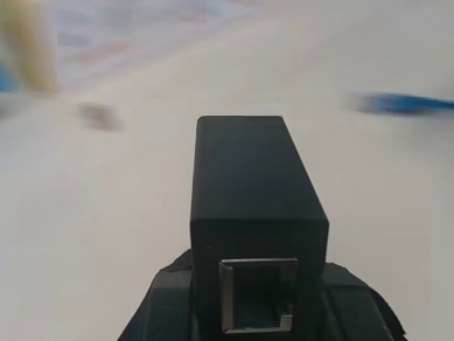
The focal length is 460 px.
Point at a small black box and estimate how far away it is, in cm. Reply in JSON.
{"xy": [256, 286], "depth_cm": 6.9}
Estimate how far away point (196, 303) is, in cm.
7.1
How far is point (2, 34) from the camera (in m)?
0.294
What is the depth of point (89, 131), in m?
0.280
